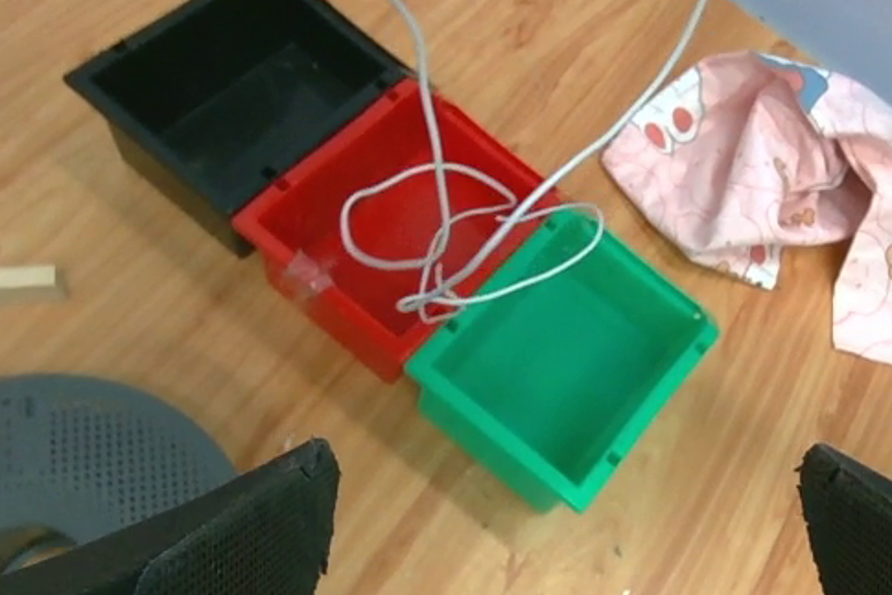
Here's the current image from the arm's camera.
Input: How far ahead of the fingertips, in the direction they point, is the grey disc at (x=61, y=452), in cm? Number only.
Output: 11.3
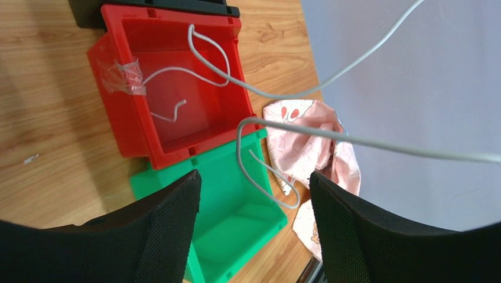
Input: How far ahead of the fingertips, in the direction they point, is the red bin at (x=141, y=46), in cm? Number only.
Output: 15.0
